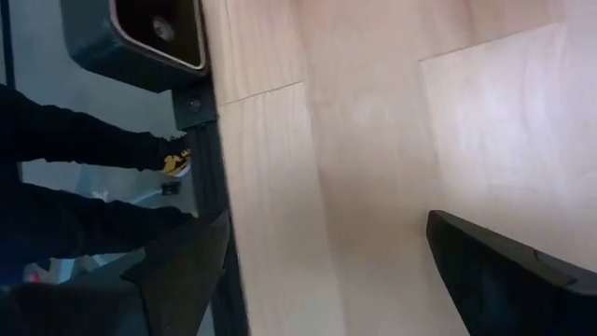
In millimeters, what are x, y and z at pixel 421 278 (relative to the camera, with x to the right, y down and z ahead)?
(45, 41, 115)

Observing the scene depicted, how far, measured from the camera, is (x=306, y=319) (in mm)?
129

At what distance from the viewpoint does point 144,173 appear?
1.121m

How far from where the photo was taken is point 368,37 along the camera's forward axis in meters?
0.123

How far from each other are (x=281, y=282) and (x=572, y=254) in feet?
0.350

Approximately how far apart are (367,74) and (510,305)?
3.57 inches

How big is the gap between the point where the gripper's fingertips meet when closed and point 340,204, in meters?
0.018

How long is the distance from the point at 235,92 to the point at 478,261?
0.117m

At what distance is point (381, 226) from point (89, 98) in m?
1.545

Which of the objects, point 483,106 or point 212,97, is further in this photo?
point 212,97

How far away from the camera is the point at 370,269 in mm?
121

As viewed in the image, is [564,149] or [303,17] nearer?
[564,149]

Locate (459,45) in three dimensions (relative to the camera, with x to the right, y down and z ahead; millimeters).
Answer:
(59, -46, 111)

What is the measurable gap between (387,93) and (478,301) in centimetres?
7.8

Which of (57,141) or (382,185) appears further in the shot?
(57,141)

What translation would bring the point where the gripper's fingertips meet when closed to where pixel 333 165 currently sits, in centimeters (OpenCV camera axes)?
(0.3, -2.0, 1.7)

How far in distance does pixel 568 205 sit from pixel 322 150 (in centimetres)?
8.7

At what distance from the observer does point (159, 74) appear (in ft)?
0.404

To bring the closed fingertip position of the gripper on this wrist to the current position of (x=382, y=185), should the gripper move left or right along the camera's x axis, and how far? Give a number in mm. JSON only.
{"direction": "right", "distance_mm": 22}

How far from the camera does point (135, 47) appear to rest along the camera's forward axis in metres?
0.106

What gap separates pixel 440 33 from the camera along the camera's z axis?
4.47 inches

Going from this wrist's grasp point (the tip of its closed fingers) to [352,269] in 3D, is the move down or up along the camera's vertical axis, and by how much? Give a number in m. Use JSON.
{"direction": "down", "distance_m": 0.022}

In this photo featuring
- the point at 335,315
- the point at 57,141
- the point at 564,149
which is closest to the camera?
the point at 564,149

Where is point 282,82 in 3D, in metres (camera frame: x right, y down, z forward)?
(-0.009, -0.039, 0.135)

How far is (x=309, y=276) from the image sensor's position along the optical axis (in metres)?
0.129

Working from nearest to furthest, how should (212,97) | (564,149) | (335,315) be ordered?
(564,149) → (335,315) → (212,97)

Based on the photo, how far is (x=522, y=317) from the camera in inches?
2.62
